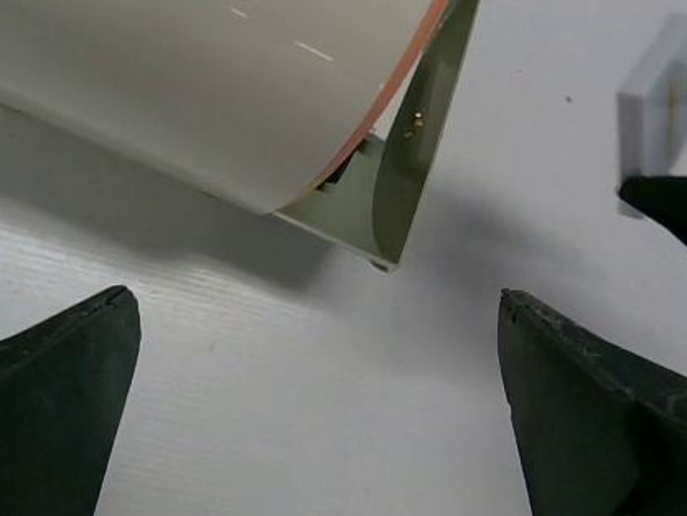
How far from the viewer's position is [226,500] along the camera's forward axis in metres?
0.402

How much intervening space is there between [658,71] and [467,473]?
310 millimetres

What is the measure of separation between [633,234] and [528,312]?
0.505 metres

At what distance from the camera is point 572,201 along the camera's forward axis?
1.810 feet

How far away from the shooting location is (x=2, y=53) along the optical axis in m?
0.229

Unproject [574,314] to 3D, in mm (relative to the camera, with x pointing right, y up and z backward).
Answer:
(190, -46, -537)

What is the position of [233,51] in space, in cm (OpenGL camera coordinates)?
(-3.7, 6.9, -21.5)

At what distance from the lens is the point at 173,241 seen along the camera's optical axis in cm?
40.6

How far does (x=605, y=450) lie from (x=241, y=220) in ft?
1.167

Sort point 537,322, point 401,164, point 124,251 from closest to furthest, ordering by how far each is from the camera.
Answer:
point 537,322, point 124,251, point 401,164

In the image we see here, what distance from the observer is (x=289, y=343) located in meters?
0.430

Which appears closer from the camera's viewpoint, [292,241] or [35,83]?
[35,83]

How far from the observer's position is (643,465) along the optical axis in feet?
0.259

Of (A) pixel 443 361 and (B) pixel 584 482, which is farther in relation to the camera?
(A) pixel 443 361

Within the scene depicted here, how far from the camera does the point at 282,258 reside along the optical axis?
435mm

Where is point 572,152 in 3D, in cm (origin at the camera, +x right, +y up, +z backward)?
(19.9, 9.2, -55.9)

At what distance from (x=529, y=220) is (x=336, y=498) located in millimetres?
264

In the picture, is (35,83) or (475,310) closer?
(35,83)

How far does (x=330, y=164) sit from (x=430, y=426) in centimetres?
27.9

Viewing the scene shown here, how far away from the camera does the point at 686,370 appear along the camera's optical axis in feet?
1.913

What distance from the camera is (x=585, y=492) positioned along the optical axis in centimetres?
9.8

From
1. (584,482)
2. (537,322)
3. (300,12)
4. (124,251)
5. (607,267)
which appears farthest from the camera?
(607,267)

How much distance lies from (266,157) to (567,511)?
180 millimetres
